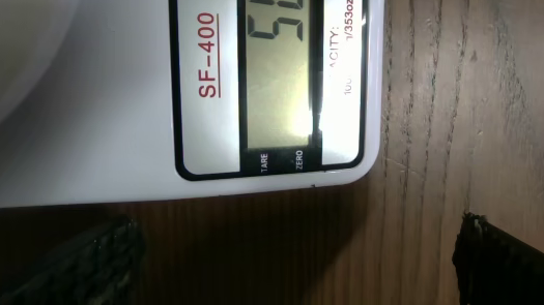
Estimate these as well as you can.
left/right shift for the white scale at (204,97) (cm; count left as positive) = +2.6
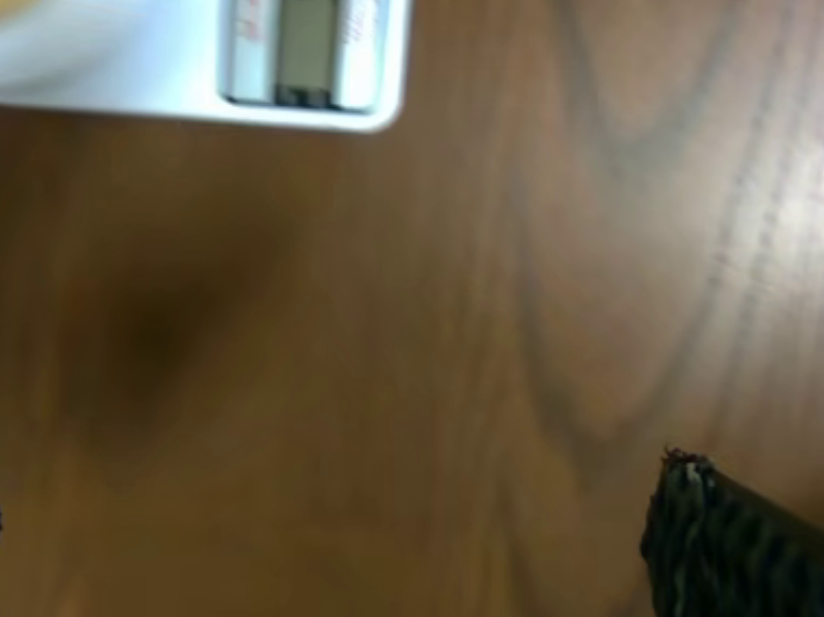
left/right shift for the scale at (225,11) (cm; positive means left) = +3.4
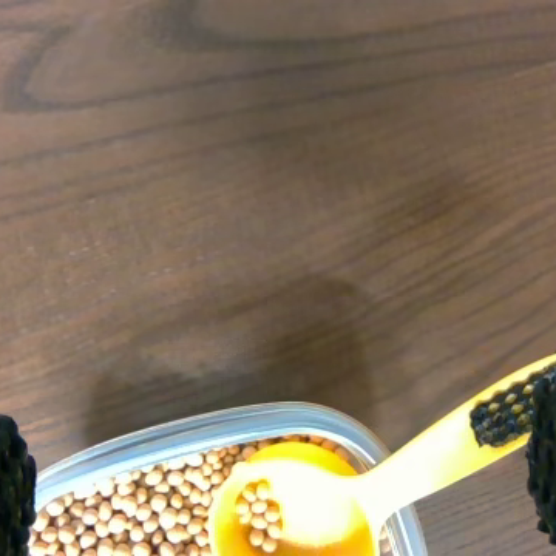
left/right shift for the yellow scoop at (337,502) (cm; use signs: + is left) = -2.7
